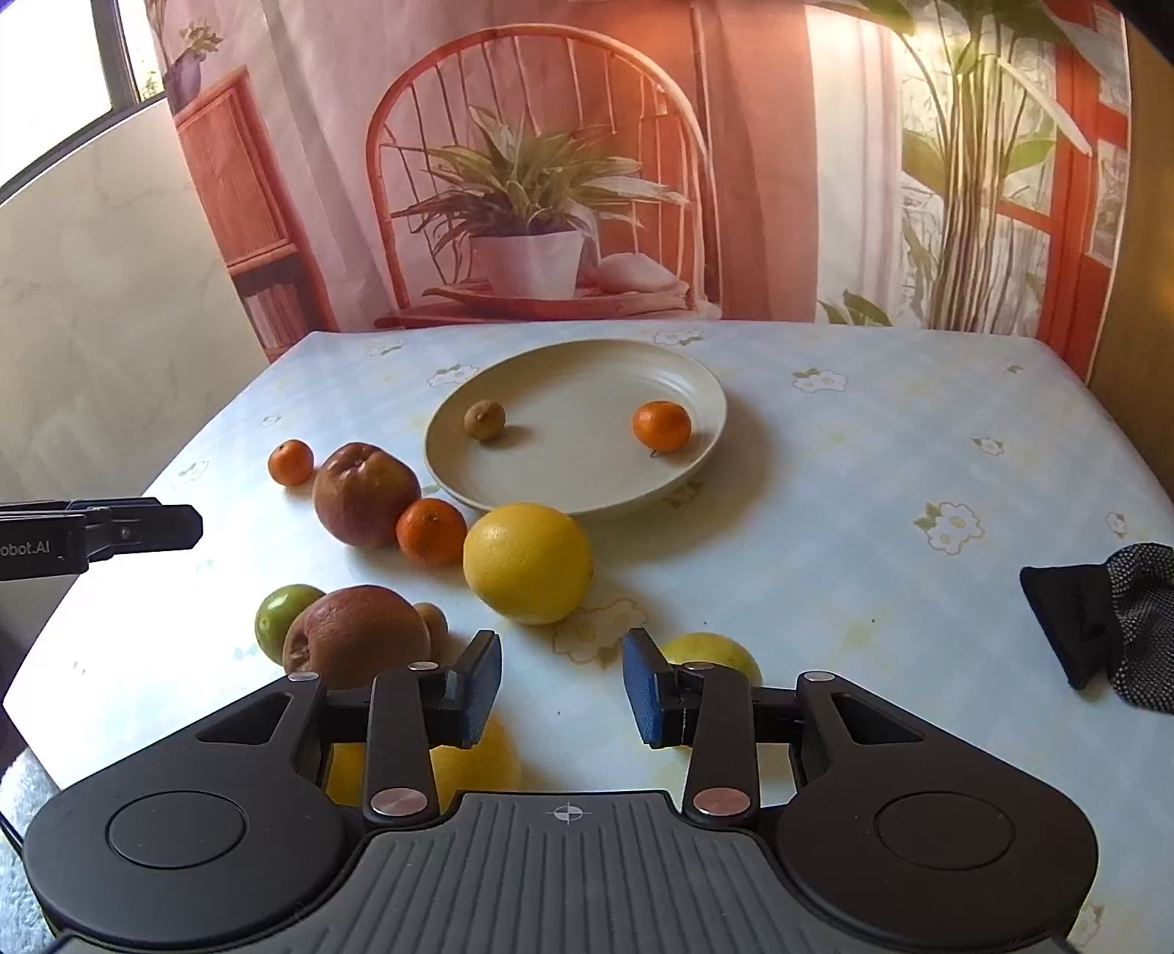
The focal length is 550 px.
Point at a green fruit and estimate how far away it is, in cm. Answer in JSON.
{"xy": [283, 604], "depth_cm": 24.8}
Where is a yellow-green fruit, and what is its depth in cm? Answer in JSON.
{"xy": [695, 647], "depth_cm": 19.3}
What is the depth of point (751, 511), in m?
0.294
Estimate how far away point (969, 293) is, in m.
0.444
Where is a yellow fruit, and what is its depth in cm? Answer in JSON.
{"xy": [527, 558], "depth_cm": 23.4}
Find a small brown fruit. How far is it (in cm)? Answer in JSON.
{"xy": [486, 415], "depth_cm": 36.4}
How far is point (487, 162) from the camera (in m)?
0.513
